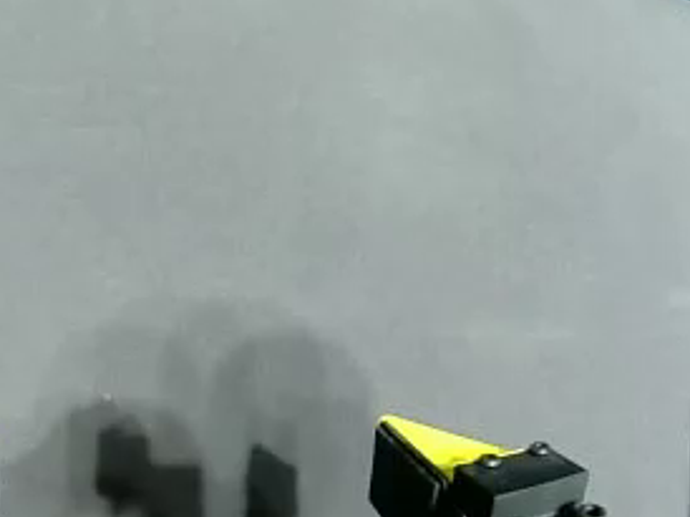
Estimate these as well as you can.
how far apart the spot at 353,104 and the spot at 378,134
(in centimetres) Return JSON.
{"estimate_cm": 2.2}
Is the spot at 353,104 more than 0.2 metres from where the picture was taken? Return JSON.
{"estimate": true}
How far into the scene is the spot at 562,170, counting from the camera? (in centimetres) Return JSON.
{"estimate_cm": 31.6}
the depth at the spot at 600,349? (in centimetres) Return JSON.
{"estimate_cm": 28.3}
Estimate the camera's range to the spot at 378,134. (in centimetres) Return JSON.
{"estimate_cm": 28.6}
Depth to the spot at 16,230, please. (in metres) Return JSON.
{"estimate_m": 0.218}
